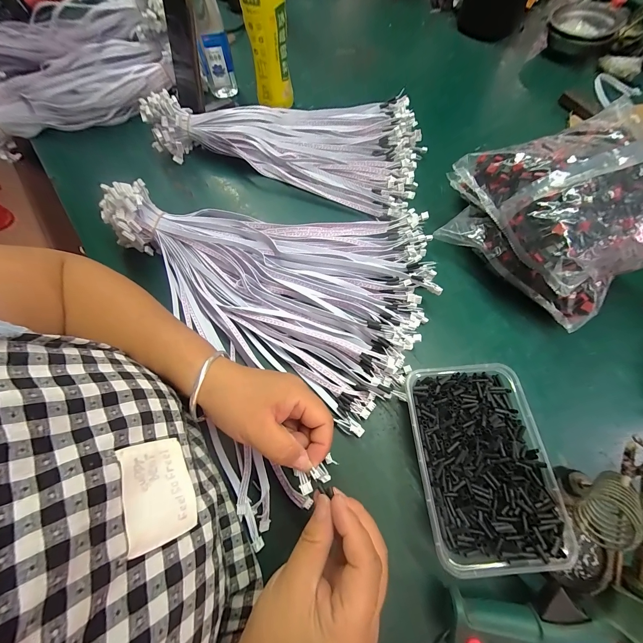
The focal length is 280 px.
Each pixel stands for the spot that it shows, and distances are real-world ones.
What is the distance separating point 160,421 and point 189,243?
0.776 feet

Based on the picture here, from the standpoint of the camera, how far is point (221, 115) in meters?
0.446

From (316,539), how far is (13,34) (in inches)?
37.09

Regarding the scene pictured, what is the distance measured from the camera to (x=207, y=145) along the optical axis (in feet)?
1.516

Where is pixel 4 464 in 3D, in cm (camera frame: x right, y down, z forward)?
(-15.5, 7.0, 13.7)

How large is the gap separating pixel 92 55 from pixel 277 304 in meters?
0.626

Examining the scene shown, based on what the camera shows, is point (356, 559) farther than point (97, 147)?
No

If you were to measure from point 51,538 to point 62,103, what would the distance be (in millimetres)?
701

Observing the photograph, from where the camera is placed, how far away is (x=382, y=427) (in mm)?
297

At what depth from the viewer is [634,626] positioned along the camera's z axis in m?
0.191

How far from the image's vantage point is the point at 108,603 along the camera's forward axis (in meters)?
0.136

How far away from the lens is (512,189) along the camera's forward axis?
11.90 inches

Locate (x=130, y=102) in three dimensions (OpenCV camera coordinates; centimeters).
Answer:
(-35.0, -40.1, 51.1)

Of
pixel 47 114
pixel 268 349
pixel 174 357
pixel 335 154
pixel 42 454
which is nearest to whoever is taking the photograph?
pixel 42 454

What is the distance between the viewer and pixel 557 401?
1.002ft

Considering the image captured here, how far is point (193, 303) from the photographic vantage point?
349 mm

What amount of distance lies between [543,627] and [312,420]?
22.5cm

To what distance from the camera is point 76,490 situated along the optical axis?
145 mm

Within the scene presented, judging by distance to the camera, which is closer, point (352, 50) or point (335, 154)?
point (335, 154)

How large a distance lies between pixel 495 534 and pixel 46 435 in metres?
0.329

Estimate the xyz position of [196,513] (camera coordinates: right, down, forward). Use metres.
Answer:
(-0.082, 0.126, 0.183)

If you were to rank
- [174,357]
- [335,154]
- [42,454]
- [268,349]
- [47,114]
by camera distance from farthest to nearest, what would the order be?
[47,114], [335,154], [268,349], [174,357], [42,454]

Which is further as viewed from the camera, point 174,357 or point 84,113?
point 84,113
